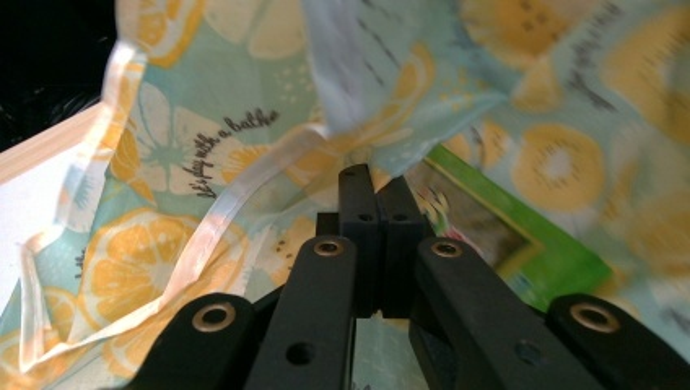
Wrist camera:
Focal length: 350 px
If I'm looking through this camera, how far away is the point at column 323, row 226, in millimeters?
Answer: 97 millimeters
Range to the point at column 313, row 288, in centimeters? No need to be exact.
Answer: 6 centimeters
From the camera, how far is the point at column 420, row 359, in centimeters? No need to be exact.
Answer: 8 centimeters
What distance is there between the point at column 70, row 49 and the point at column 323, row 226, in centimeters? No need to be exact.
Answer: 181 centimeters
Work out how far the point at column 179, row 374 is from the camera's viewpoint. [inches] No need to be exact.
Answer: 2 inches
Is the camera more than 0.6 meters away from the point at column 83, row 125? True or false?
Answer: False
